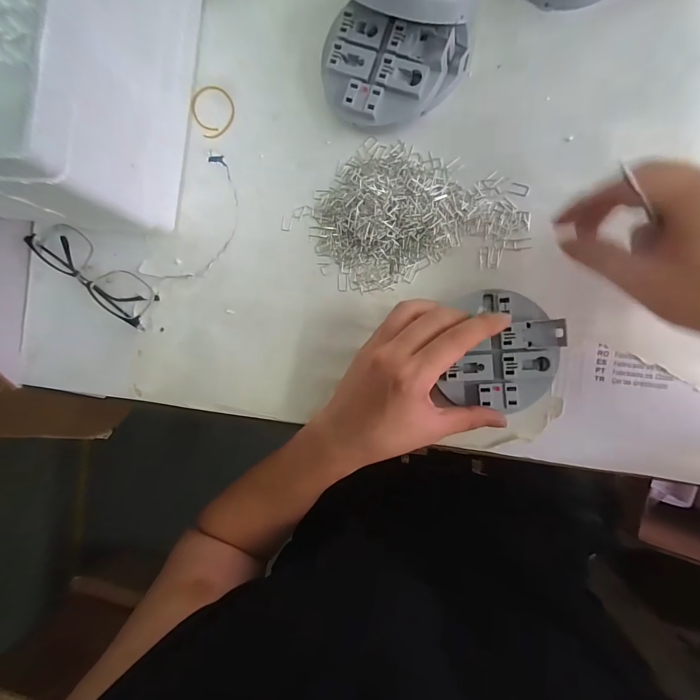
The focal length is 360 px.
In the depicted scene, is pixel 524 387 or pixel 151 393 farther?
pixel 151 393

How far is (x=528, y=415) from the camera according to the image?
0.314 meters

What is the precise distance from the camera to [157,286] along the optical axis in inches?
13.79

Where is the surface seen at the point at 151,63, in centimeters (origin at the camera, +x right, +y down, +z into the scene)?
(-15.9, -23.0, 28.2)

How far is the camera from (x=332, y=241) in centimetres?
32.9

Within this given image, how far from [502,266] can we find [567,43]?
0.620 feet

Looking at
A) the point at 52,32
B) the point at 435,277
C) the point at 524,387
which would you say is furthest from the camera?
the point at 435,277

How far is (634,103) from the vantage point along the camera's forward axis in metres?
0.298

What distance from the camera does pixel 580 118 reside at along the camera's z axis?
0.302 metres

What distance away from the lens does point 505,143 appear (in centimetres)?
31.4

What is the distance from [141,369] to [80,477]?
1.216 m

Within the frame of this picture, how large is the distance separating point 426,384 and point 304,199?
0.208 meters

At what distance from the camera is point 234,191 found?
0.341 meters

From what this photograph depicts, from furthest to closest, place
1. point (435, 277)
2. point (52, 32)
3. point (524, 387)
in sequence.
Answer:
point (435, 277), point (524, 387), point (52, 32)

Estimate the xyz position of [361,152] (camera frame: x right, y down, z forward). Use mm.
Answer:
(10, -179, 326)

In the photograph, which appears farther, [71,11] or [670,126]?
[670,126]

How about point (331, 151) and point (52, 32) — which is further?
point (331, 151)

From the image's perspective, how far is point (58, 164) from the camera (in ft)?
0.692

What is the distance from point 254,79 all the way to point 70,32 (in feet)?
0.545

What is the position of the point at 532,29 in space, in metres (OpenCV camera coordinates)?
(0.153, -0.270, 0.304)

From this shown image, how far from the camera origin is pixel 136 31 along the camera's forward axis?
26.2cm

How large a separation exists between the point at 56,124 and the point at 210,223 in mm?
143

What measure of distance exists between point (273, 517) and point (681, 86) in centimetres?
49.8
